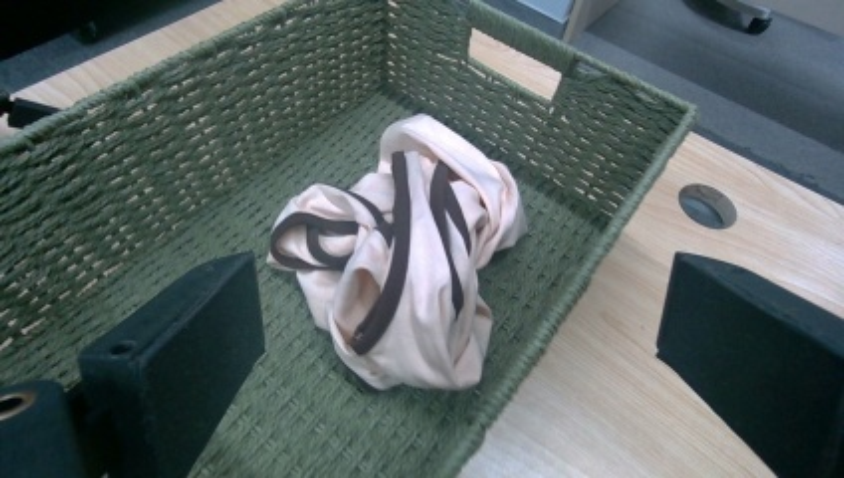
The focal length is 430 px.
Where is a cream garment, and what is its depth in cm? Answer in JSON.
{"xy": [385, 243], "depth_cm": 24.8}
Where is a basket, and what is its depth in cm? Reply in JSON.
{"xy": [150, 180], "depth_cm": 27.6}
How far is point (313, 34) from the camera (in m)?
0.320
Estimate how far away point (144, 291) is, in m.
0.291
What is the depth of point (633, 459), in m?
0.259
